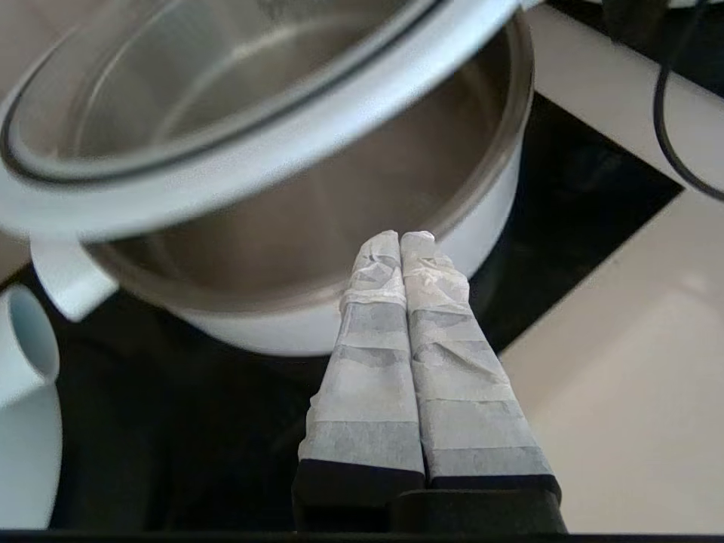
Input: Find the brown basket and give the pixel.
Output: No brown basket in this image
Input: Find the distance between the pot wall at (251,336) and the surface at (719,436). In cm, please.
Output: 29.7 centimeters
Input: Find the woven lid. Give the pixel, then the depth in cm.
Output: No woven lid in view
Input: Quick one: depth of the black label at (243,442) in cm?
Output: No black label in this image
